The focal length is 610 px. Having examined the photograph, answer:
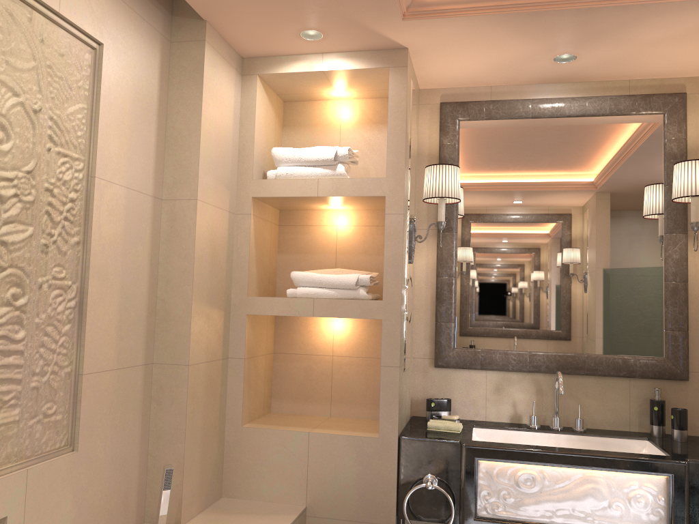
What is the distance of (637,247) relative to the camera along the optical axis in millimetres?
2791

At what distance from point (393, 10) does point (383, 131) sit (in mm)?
769

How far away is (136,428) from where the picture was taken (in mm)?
2234

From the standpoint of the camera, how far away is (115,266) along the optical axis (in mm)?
2093

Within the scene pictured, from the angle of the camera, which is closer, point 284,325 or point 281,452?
point 281,452

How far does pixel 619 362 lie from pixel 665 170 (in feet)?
2.98

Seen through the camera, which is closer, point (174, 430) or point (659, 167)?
point (174, 430)

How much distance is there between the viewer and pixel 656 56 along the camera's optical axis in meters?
2.61

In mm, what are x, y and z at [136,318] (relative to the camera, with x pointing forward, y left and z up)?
(2227, 782, -207)

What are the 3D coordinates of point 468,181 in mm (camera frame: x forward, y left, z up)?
(2979, -586, 395)

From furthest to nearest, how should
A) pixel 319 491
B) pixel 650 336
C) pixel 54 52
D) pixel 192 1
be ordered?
pixel 650 336 → pixel 319 491 → pixel 192 1 → pixel 54 52

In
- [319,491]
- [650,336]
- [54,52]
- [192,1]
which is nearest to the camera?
[54,52]

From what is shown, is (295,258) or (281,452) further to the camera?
(295,258)

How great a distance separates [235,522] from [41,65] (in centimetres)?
173

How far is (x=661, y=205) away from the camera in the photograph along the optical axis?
2.78 meters

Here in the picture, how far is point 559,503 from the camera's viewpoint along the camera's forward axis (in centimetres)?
231

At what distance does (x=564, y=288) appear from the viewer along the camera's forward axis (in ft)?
9.34

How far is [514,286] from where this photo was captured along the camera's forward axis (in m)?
2.90

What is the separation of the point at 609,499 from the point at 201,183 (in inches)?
77.8

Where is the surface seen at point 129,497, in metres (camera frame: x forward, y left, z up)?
(2.20, 0.80, -0.85)

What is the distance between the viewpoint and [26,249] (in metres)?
1.72

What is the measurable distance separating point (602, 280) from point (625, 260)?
5.3 inches

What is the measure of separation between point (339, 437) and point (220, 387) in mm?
549
